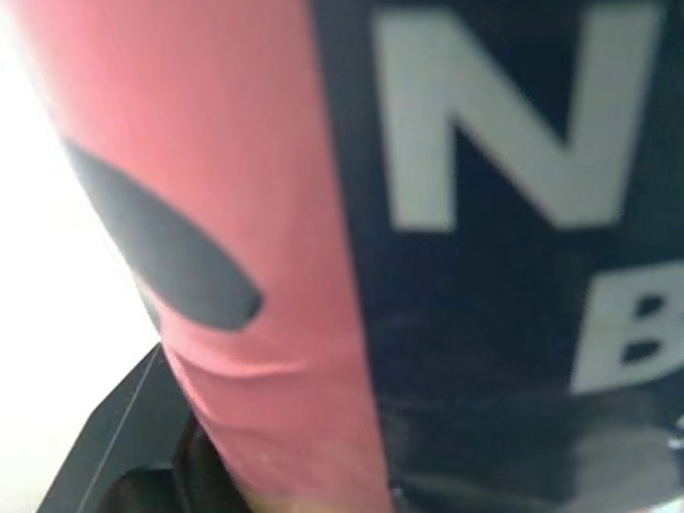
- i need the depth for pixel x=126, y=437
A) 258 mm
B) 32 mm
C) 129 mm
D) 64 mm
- D) 64 mm
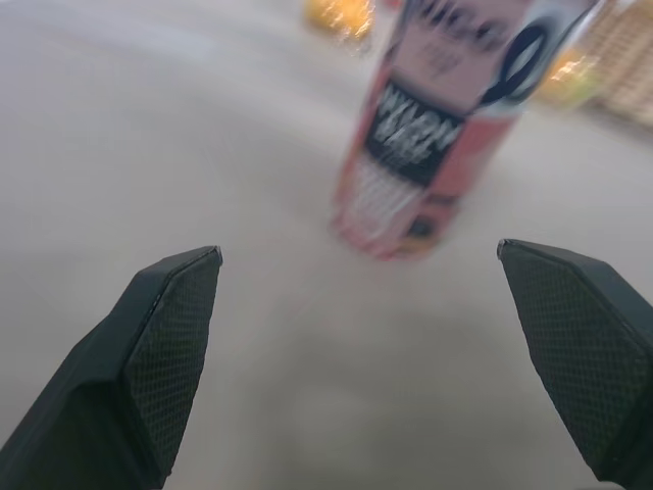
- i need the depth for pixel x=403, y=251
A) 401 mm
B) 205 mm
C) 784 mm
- B) 205 mm
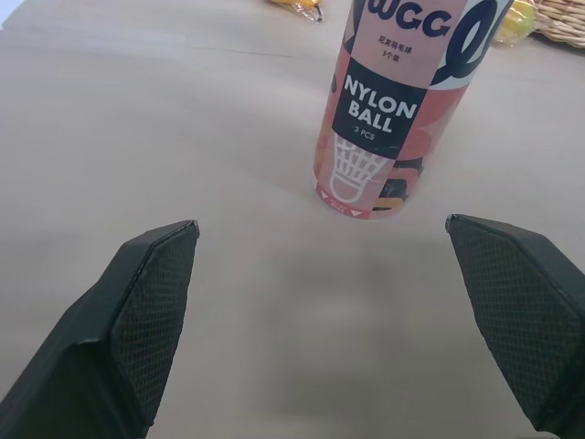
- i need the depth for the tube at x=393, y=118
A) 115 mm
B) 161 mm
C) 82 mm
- B) 161 mm
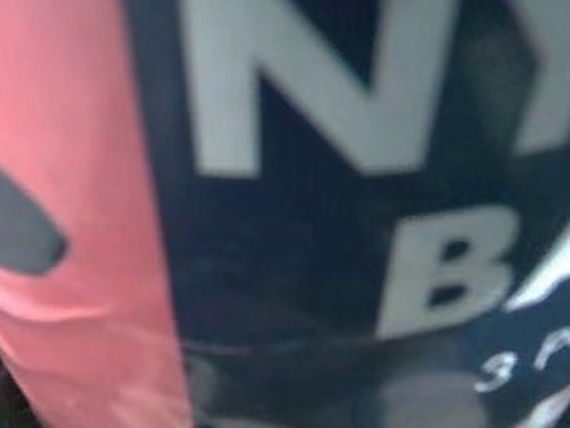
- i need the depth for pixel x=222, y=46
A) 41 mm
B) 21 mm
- A) 41 mm
